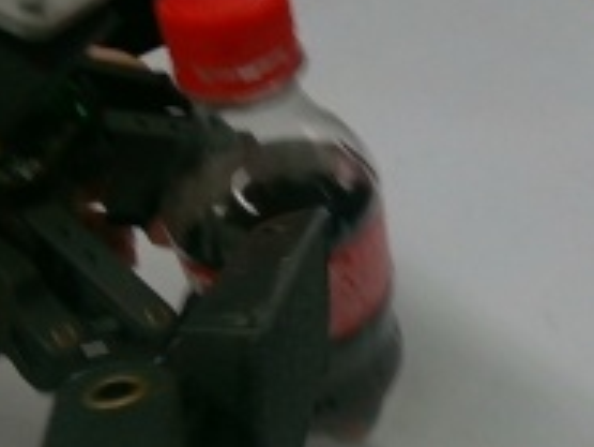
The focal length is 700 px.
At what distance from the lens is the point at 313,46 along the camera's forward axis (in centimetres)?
53.3

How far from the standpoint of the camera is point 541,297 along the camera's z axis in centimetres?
32.3

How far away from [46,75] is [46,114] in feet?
0.071

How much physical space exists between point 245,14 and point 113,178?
0.077 m

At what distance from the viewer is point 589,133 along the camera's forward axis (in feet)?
1.321

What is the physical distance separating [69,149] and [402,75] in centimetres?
32.1

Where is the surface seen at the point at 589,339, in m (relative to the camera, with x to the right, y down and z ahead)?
(0.133, 0.053, 0.300)

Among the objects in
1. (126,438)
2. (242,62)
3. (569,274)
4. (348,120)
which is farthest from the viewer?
(348,120)

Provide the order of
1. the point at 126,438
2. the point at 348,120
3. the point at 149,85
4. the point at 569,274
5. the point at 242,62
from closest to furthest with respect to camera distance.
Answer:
the point at 126,438
the point at 242,62
the point at 149,85
the point at 569,274
the point at 348,120

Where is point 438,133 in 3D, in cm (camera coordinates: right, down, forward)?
(8.9, -5.7, 43.1)

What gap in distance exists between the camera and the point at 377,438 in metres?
0.290

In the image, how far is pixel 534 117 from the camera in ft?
1.388

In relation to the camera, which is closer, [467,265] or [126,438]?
[126,438]

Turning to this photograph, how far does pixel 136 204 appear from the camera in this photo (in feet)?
0.751

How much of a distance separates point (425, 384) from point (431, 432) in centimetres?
2.3

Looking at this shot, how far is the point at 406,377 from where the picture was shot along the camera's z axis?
308mm

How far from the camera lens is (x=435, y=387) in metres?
0.301

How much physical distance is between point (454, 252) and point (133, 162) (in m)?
0.189

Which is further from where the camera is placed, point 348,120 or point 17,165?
point 348,120

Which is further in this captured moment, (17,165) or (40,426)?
(40,426)

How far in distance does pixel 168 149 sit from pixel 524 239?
0.203 metres

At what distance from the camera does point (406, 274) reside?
35.2cm

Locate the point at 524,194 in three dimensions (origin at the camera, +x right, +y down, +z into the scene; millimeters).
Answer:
(128, -16, 376)
